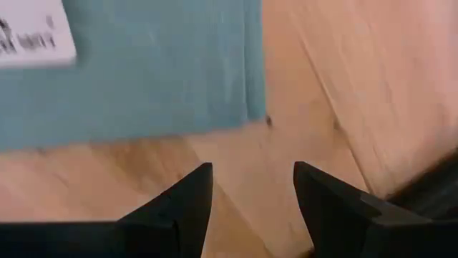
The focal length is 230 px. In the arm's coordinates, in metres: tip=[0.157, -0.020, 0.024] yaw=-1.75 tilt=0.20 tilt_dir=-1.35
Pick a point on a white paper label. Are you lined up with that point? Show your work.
White paper label: pixel (37, 44)
Spot straight below the gripper: (237, 145)
Error right in the image ~ -0.094 m
Error up in the image ~ 0.056 m
Image right, in the arm's axes = (cos(yaw), sin(yaw)) = (cos(-1.75), sin(-1.75)) = (-0.178, -0.984)
Image up, in the arm's axes = (-sin(yaw), cos(yaw)) = (0.984, -0.178)
Move = error right * image right + error up * image up = -0.094 * (-0.178, -0.984) + 0.056 * (0.984, -0.178) = (0.072, 0.083) m
Target = tip + move = (0.157, -0.020) + (0.072, 0.083) = (0.229, 0.063) m
Length of the move = sqrt(0.072**2 + 0.083**2) = 0.110 m
Lined up (within 0.02 m)? 0.110 >= 0.02, so no
